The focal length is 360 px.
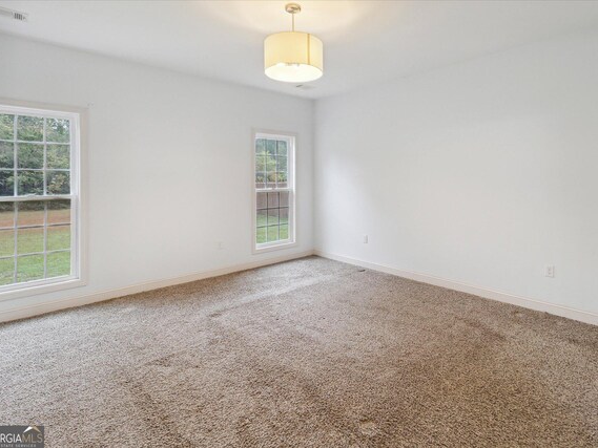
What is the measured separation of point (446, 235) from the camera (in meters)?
4.30

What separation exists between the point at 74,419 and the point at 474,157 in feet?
13.7

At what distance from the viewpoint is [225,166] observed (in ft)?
16.3

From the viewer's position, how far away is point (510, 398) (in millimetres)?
2119

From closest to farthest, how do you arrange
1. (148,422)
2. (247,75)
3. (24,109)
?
(148,422)
(24,109)
(247,75)

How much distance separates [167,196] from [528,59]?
13.8 feet

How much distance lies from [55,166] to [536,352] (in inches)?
186

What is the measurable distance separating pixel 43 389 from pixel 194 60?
3361 mm

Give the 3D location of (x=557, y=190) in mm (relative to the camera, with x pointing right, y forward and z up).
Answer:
(2478, 3318, 322)

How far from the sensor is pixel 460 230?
13.6ft

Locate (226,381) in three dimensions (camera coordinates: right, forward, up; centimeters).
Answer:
(-48, 238, -104)

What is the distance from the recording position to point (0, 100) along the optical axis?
3.33 m

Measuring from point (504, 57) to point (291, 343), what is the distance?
356cm

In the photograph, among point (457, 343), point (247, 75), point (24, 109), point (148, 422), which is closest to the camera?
point (148, 422)

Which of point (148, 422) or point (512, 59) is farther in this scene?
point (512, 59)

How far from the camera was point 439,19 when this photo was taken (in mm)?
2935

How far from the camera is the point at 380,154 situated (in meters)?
5.01

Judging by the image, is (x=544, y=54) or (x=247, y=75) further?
(x=247, y=75)

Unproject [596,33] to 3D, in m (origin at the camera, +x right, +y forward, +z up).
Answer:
(2.61, 3.03, 1.68)

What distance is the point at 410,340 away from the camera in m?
2.92

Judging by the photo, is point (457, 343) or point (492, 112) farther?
point (492, 112)

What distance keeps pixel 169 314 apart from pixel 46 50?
9.28 ft

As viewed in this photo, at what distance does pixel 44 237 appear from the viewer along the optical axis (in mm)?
3709
